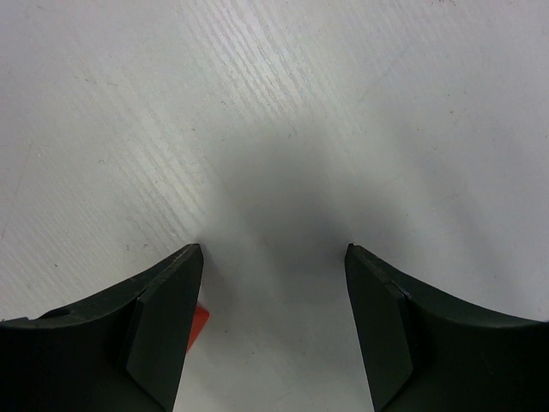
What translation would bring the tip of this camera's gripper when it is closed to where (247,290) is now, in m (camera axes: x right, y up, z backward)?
(-0.011, -0.019, -0.006)

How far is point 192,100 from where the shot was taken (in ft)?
0.460

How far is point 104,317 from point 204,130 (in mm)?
92

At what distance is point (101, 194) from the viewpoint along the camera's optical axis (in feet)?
0.486

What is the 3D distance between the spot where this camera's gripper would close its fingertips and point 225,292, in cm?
3.0

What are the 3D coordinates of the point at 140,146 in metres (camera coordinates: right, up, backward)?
(-0.056, 0.025, -0.144)

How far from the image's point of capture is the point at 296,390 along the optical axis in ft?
0.539

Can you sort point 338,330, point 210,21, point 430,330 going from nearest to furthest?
point 430,330, point 210,21, point 338,330

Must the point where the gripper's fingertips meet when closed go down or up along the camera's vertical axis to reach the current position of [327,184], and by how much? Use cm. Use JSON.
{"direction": "up", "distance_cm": 2.9}

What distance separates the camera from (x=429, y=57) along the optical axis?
136 mm

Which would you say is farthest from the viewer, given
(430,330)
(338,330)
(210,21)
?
(338,330)

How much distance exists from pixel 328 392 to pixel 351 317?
0.041m

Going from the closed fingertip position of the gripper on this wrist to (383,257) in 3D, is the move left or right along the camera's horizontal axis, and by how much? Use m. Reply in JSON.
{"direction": "right", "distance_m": 0.050}

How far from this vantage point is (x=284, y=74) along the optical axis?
0.452 ft

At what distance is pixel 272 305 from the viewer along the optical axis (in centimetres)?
15.6

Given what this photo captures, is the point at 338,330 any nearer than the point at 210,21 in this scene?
No

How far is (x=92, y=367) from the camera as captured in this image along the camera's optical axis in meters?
0.063

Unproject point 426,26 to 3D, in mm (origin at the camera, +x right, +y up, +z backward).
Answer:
(62, 71, -134)

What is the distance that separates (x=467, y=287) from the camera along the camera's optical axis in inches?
6.04

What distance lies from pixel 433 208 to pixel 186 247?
4.24 inches

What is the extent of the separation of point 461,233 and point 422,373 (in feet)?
0.319

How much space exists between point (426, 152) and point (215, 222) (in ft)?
0.314

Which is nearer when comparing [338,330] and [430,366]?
[430,366]

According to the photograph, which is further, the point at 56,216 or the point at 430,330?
the point at 56,216

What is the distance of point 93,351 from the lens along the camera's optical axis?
0.063 meters

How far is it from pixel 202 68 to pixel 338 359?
0.475ft

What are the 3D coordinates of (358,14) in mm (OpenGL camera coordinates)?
(35, 76, -133)
